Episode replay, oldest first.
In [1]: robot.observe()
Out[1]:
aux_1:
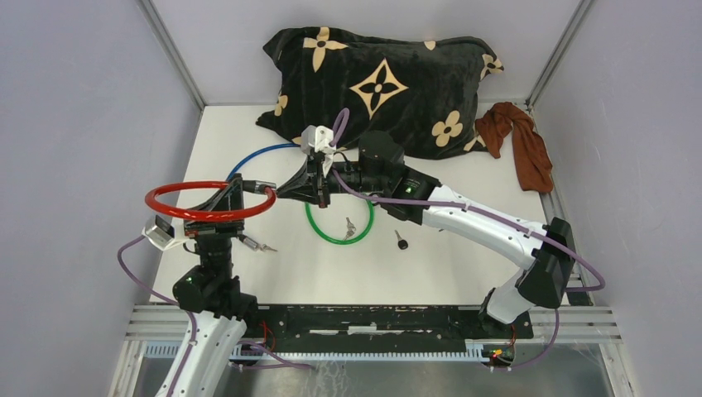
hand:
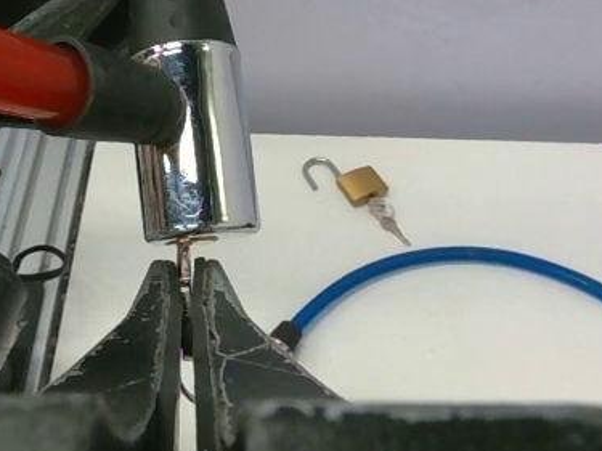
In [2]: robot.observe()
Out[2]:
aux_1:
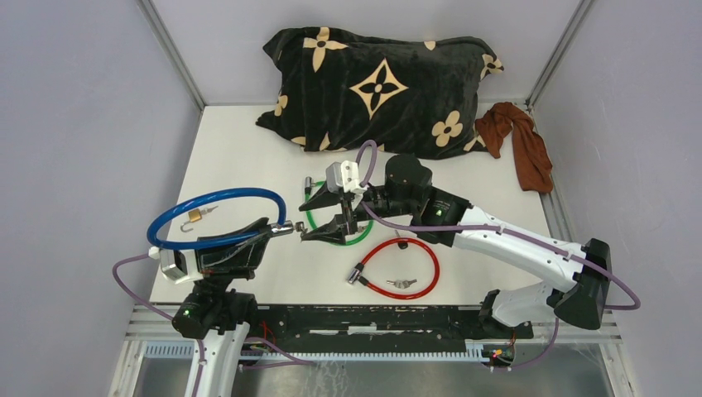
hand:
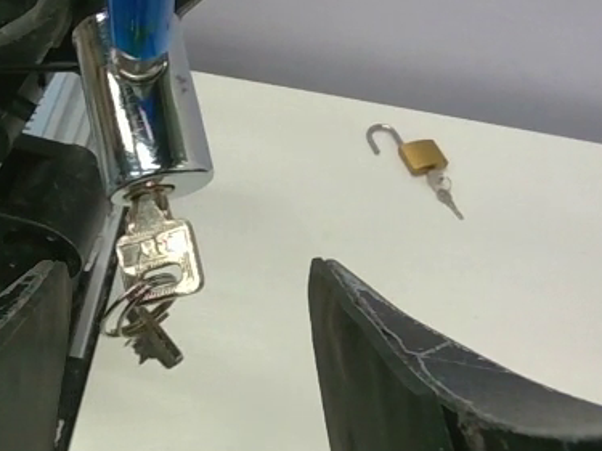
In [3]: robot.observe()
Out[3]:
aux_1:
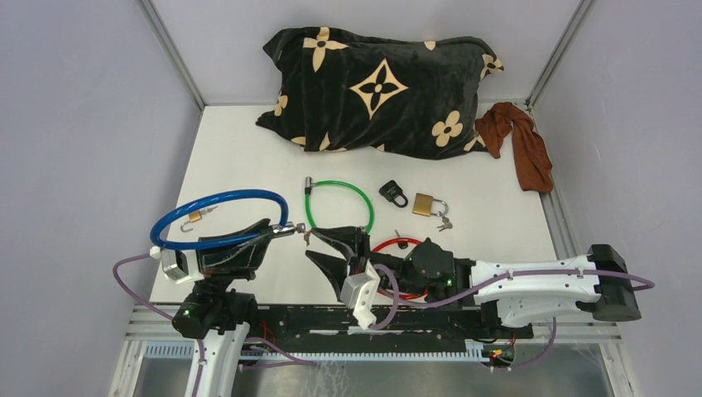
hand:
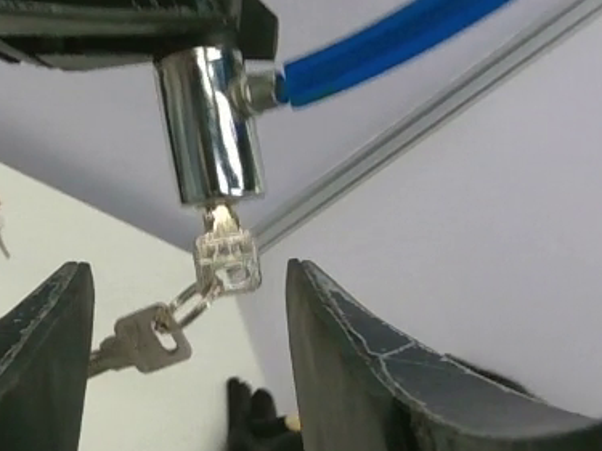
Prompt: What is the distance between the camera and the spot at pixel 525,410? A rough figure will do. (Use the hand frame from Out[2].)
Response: In camera coordinates, the spot at pixel 525,410 has a depth of 75 mm.

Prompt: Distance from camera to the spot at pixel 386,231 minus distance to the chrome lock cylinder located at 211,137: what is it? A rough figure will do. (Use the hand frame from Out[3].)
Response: The depth offset of the spot at pixel 386,231 relative to the chrome lock cylinder located at 211,137 is 773 mm.

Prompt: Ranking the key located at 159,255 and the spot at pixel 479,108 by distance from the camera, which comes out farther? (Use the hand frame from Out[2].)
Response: Of the key located at 159,255 and the spot at pixel 479,108, the one with the larger depth is the spot at pixel 479,108.

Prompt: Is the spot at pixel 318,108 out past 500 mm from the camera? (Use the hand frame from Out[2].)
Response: yes

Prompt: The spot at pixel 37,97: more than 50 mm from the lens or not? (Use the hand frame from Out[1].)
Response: yes

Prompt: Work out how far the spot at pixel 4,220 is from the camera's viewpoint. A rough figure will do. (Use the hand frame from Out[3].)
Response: From the lens, the spot at pixel 4,220 is about 666 mm away.

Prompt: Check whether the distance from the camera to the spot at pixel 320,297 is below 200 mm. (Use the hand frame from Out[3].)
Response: yes

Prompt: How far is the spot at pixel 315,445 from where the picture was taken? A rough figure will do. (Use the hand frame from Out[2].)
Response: The distance between the lens and the spot at pixel 315,445 is 498 mm.

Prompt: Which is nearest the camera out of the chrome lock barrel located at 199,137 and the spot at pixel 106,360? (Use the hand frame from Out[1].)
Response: Out of the chrome lock barrel located at 199,137 and the spot at pixel 106,360, closest to the camera is the spot at pixel 106,360.

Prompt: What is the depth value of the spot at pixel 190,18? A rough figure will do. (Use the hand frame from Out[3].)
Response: The distance between the lens and the spot at pixel 190,18 is 173 mm.

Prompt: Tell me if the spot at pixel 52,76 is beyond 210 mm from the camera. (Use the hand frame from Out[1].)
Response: no

